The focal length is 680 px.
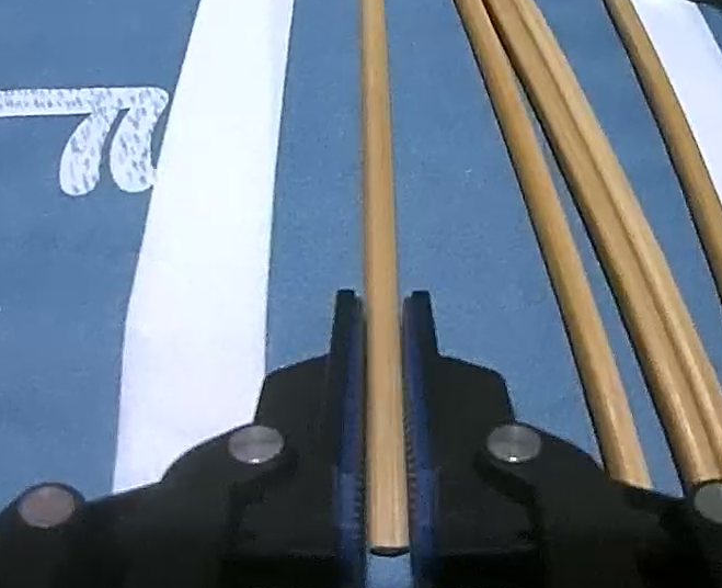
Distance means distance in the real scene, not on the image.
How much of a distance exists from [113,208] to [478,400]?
9.6 centimetres

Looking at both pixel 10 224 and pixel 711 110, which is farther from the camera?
pixel 711 110

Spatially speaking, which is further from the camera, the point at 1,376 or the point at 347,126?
the point at 347,126

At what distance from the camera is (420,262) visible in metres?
0.14

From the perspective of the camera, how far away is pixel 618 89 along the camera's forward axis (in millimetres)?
168

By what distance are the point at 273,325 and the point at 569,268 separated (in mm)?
62

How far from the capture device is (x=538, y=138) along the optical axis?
15.8cm

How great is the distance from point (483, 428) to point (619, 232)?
2.84 inches

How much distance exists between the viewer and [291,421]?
3.66 inches

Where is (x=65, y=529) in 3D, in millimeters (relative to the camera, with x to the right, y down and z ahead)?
(-34, 29, 71)

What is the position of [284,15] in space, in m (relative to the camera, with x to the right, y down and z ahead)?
(-0.022, -0.078, 0.178)

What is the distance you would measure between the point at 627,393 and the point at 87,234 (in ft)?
0.40

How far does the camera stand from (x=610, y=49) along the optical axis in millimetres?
176

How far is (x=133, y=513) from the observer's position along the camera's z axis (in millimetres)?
78

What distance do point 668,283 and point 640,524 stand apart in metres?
0.07

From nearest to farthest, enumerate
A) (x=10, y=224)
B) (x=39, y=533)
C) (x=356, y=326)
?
1. (x=39, y=533)
2. (x=356, y=326)
3. (x=10, y=224)

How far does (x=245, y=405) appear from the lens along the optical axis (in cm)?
12.8

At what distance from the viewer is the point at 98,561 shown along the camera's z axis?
0.240 feet

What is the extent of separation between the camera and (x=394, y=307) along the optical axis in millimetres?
133

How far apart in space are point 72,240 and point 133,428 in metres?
0.05

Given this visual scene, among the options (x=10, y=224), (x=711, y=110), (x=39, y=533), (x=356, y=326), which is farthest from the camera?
(x=711, y=110)

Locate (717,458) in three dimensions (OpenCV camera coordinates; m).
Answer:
(0.068, 0.035, 0.117)

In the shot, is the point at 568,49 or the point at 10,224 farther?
the point at 568,49
